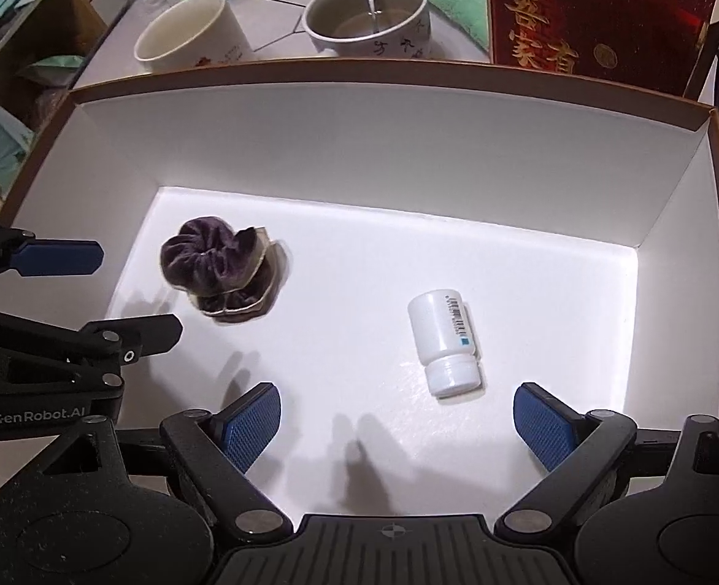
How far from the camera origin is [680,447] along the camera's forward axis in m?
0.067

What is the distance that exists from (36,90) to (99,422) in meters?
1.227

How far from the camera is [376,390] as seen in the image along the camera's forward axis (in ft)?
0.767

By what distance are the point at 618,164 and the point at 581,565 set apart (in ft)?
0.553

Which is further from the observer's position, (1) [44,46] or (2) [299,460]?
(1) [44,46]

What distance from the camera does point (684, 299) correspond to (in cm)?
14.2

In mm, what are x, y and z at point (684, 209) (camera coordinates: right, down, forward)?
(131, -33, 149)

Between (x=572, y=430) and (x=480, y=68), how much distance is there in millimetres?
124

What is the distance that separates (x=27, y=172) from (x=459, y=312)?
0.261 m

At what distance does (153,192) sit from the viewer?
322mm

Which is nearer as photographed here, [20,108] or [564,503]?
[564,503]

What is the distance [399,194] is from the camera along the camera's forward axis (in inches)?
9.68

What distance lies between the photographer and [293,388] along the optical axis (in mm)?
246

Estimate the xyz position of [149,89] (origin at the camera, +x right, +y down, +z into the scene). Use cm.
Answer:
(-11.4, -10.7, 20.9)

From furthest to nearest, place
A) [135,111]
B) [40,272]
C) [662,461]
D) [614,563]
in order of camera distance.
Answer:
[135,111] > [40,272] > [662,461] > [614,563]

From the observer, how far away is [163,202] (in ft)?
1.053

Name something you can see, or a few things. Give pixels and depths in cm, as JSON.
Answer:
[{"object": "purple velvet scrunchie", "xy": [219, 269], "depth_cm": 24.2}, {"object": "red booklet", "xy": [597, 2], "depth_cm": 13.4}, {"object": "small white pill bottle", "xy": [449, 343], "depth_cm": 20.7}]

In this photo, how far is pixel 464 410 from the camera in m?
0.218
